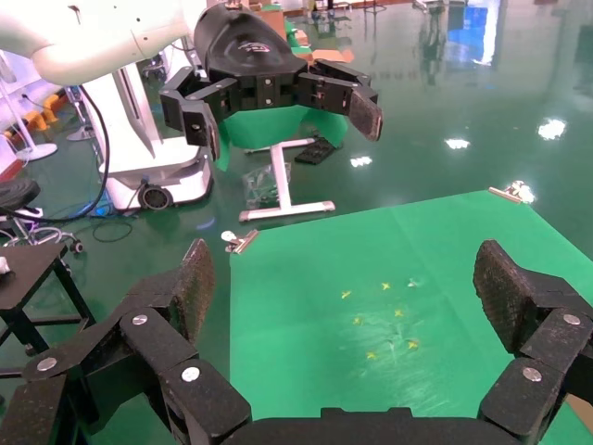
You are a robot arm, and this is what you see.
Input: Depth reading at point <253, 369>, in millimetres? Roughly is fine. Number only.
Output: 523
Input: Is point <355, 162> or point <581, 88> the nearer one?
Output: point <355, 162>
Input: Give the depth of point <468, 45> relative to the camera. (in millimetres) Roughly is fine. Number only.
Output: 1942
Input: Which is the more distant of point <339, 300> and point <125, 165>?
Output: point <125, 165>
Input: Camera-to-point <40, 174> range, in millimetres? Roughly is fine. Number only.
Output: 1415
